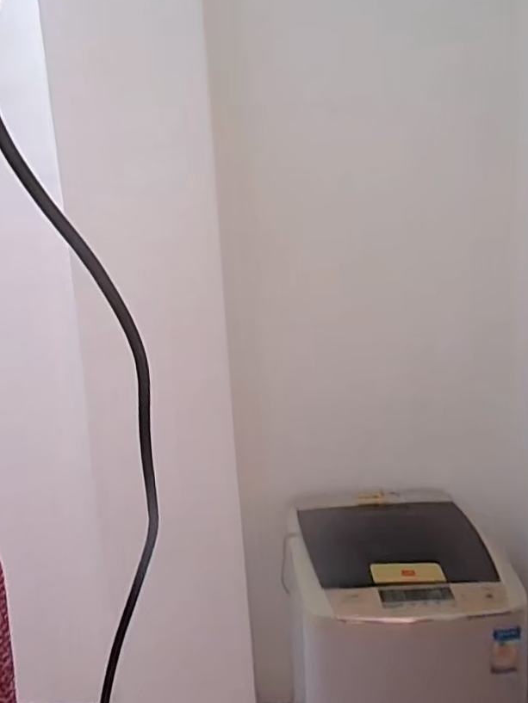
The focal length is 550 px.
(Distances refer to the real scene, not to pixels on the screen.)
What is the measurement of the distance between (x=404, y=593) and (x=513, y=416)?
621 mm

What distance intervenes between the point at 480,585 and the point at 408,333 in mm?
772

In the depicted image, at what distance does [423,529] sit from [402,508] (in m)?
0.076

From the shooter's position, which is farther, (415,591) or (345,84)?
(345,84)

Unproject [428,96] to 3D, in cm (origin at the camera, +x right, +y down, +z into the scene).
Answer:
(44.9, -70.7, 157.2)

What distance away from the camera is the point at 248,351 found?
1.977 meters

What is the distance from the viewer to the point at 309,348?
1.960 m

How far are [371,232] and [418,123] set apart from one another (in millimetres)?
331

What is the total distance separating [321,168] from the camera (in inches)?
67.55

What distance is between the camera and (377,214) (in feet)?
5.701

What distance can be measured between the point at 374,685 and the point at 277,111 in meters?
1.595

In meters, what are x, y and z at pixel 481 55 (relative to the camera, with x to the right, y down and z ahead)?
(0.560, -0.771, 1.489)

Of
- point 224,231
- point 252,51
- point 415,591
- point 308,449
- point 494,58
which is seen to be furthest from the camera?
point 308,449

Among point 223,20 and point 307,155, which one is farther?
point 307,155

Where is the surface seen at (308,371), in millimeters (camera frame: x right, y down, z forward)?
(153, 70, 1978)

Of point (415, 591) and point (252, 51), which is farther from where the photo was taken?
point (252, 51)

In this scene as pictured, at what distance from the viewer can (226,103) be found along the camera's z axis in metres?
1.675

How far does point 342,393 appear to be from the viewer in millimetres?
1964

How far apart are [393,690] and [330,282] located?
1170 millimetres

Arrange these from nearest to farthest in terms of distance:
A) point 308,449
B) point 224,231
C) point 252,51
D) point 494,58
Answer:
point 494,58 < point 252,51 < point 224,231 < point 308,449

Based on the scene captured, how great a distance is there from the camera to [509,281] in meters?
1.547

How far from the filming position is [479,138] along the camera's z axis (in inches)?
59.89

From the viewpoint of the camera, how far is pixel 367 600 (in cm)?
128.2
